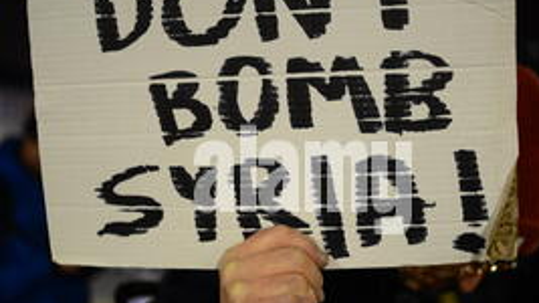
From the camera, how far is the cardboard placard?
109.9 cm
